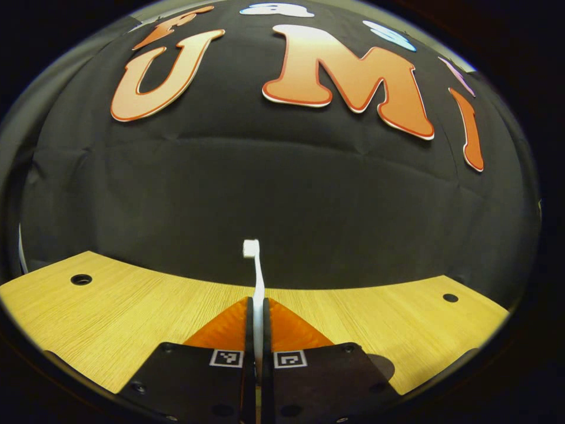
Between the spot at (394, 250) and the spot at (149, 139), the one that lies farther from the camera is the spot at (394, 250).
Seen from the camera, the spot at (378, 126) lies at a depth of 293 mm.
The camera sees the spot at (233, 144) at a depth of 289 mm.
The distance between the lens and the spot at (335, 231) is 336 mm.
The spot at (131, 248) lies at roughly 320 mm from the camera.
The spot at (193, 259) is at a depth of 332 mm.
